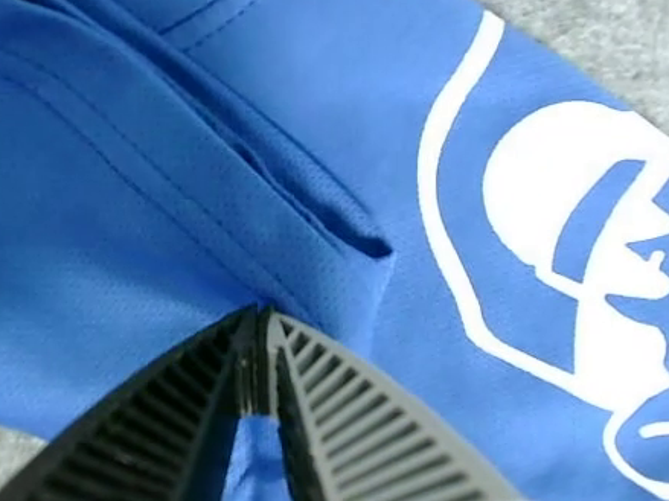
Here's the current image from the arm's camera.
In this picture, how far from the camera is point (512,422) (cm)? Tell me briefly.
The range from the camera to point (512,422) is 16.7 cm.
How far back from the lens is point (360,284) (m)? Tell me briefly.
Point (360,284) appears at a camera distance of 0.139 m.
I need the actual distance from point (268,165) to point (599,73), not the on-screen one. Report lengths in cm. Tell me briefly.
Point (599,73) lies at a distance from point (268,165) of about 8.3 cm.
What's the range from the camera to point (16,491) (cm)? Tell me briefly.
Point (16,491) lies at roughly 8.1 cm from the camera.
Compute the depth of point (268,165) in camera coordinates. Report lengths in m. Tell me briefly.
From where the picture was taken, point (268,165) is about 0.143 m away.
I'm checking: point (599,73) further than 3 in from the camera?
Yes
